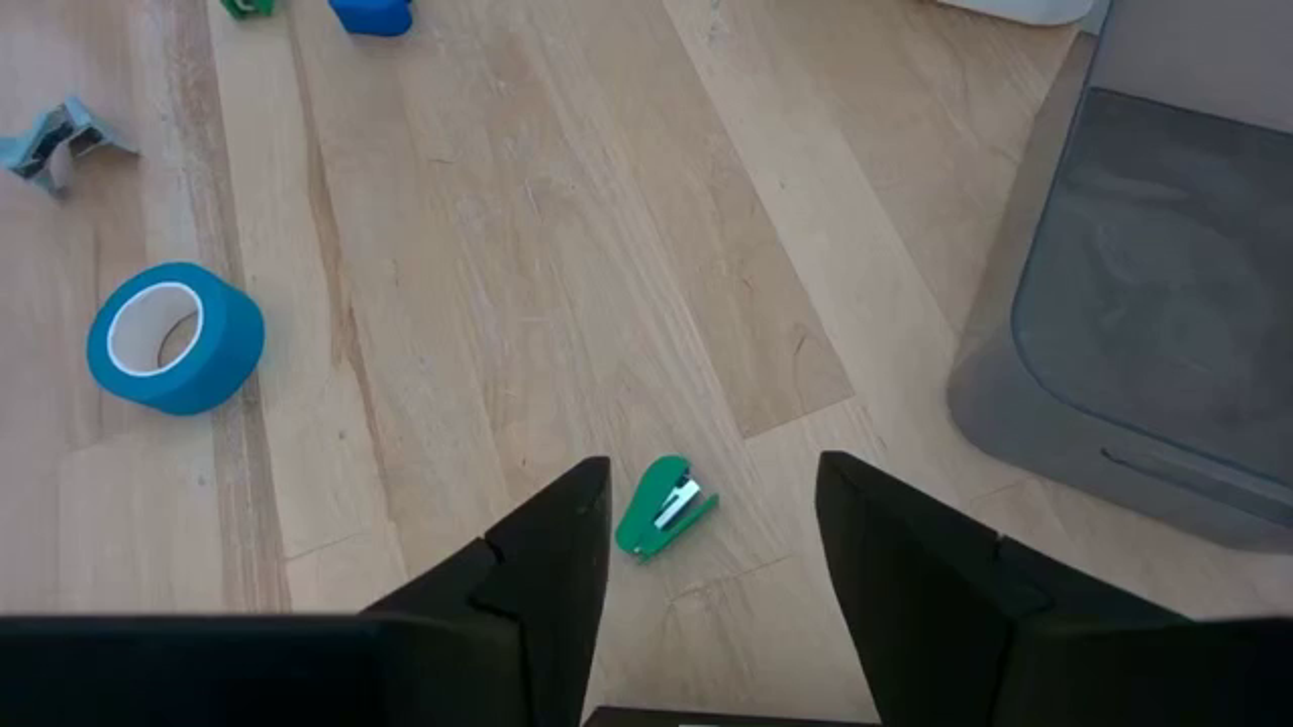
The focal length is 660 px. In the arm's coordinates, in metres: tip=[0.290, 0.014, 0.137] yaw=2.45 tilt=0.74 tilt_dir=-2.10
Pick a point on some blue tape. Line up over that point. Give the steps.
Blue tape: at (172, 291)
Spot straight below the gripper: (736, 554)
Offset right in the picture ≈ -0.236 m
Offset up in the picture ≈ 0.108 m
Picture right, in the arm's axes = (cos(yaw), sin(yaw)) = (cos(2.45), sin(2.45)) = (-0.770, 0.638)
Picture up, in the arm's axes = (-sin(yaw), cos(yaw)) = (-0.638, -0.770)
Move = offset right × picture right + offset up × picture up = -0.236 × (-0.770, 0.638) + 0.108 × (-0.638, -0.770) = (0.113, -0.234) m
New position = tip + move = (0.290, 0.014) + (0.113, -0.234) = (0.403, -0.220) m
Distance to move = √(0.113² + (-0.234)²) = 0.260 m
Lined up before moving (within 0.02 m)? 0.260 ≥ 0.02, so no
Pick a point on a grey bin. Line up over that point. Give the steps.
Grey bin: at (1120, 386)
Spot straight below the gripper: (736, 554)
Offset right in the picture ≈ 0.147 m
Offset up in the picture ≈ 0.059 m
Picture right, in the arm's axes = (cos(yaw), sin(yaw)) = (cos(2.45), sin(2.45)) = (-0.770, 0.638)
Picture up, in the arm's axes = (-sin(yaw), cos(yaw)) = (-0.638, -0.770)
Move = offset right × picture right + offset up × picture up = 0.147 × (-0.770, 0.638) + 0.059 × (-0.638, -0.770) = (-0.151, 0.048) m
New position = tip + move = (0.290, 0.014) + (-0.151, 0.048) = (0.139, 0.062) m
Distance to move = √((-0.151)² + 0.048²) = 0.158 m
Lined up before moving (within 0.02 m)? 0.158 ≥ 0.02, so no
